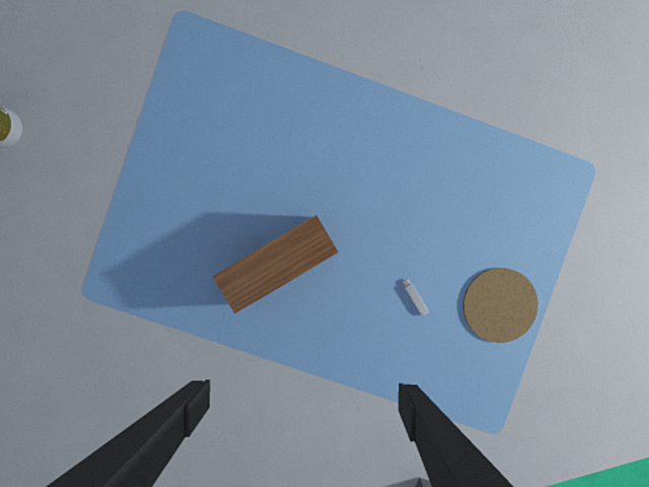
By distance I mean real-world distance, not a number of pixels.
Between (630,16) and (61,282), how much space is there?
0.760 m

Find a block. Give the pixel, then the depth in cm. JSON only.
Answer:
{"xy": [275, 264], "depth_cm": 37.1}

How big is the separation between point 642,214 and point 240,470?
0.592 meters

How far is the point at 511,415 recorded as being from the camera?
0.443 m

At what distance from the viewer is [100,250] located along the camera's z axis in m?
0.418

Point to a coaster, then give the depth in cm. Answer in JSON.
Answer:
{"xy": [500, 304], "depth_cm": 43.4}

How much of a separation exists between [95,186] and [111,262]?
0.091 m

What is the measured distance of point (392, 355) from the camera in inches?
17.12

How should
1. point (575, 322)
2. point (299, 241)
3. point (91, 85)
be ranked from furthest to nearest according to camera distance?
1. point (575, 322)
2. point (91, 85)
3. point (299, 241)

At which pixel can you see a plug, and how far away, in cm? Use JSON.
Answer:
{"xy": [415, 297], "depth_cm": 42.7}

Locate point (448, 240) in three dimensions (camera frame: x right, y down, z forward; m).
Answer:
(0.153, -0.003, 0.433)

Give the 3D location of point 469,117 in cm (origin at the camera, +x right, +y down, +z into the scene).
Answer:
(17.6, -15.4, 42.9)

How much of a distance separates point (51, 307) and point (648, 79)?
30.60 inches

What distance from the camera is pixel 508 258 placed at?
1.431 ft

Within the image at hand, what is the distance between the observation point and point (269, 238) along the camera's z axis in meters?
0.425

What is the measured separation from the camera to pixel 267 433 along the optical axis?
1.420ft

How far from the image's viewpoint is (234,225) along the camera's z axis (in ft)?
1.387

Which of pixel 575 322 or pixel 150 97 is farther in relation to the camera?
pixel 575 322

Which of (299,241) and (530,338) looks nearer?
(299,241)

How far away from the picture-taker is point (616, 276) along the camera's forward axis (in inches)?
17.41
